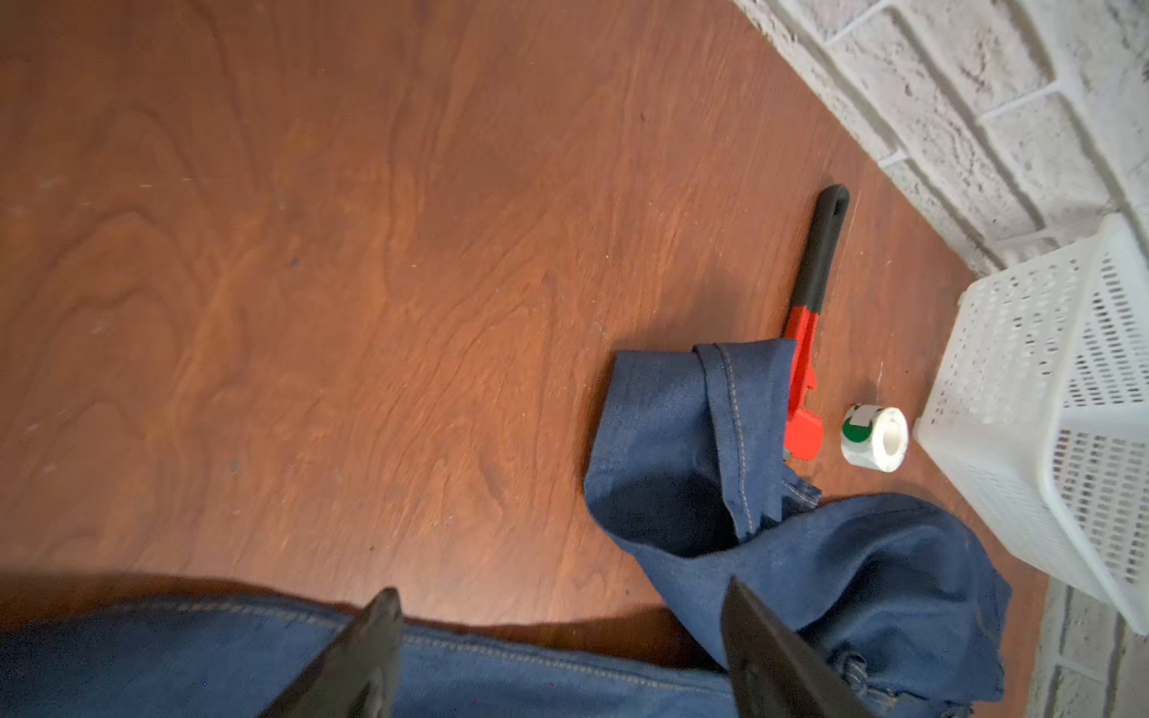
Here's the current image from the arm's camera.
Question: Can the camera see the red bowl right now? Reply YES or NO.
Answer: NO

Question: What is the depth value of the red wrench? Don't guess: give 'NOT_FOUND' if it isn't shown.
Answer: 32.1 cm

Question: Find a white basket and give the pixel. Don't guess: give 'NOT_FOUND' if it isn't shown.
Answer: <1025, 398>

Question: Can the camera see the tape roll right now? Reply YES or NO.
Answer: YES

